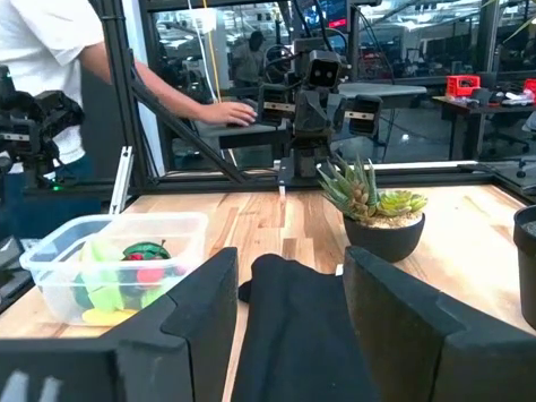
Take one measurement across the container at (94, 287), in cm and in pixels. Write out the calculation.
Physical span ≈ 17.3 cm
Opposite edges: (46, 301), (190, 213)
Span in pixels = √((190 - 46)² + (301 - 213)²) = 169 px
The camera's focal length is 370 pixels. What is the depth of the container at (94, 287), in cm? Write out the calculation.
Depth = focal length · physical span / span in pixels = 370 · 17.3 / 169 = 37.9 cm
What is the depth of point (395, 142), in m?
3.47
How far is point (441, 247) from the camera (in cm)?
49.9
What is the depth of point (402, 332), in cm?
7.1
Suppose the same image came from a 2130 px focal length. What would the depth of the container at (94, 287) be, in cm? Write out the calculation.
Depth = focal length · physical span / span in pixels = 2130 · 17.3 / 169 = 218.0 cm
